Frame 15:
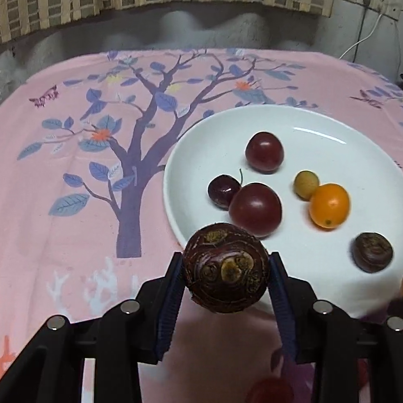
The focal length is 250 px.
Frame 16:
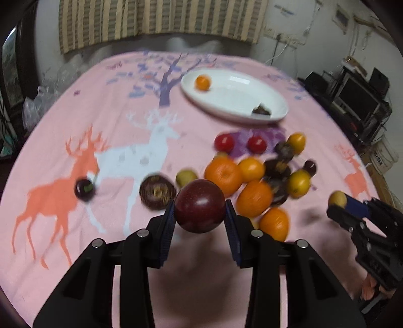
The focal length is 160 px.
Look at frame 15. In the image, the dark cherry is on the right.
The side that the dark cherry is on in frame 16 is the left.
